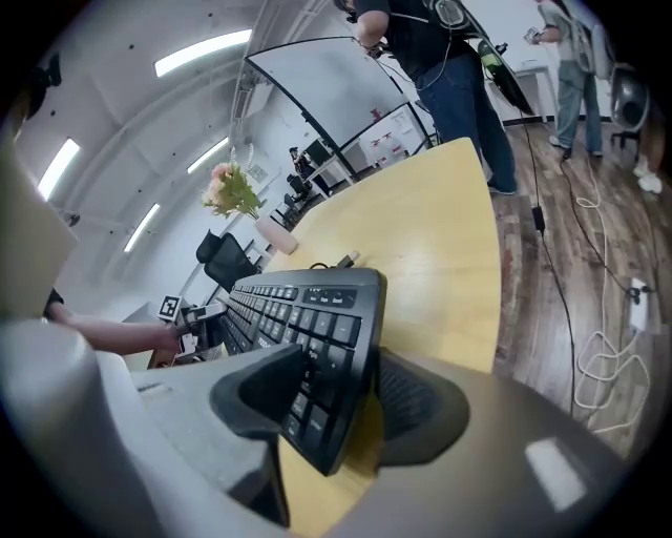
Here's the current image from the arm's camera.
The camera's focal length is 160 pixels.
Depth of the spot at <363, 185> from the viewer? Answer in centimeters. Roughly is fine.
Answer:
39
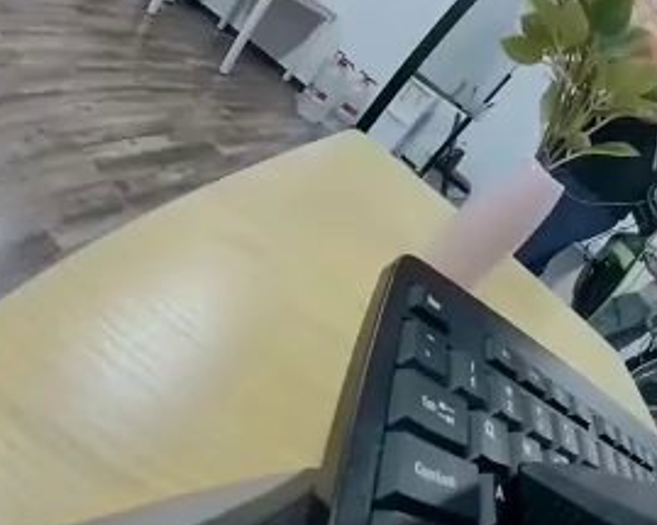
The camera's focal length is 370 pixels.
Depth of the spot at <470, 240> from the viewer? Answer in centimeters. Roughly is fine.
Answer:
28
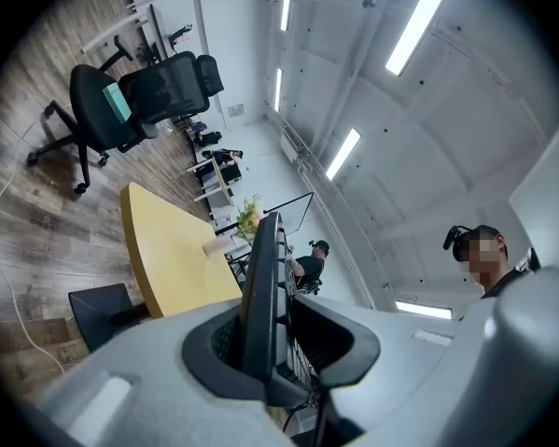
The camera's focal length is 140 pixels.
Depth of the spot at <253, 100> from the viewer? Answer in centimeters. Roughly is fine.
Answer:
403
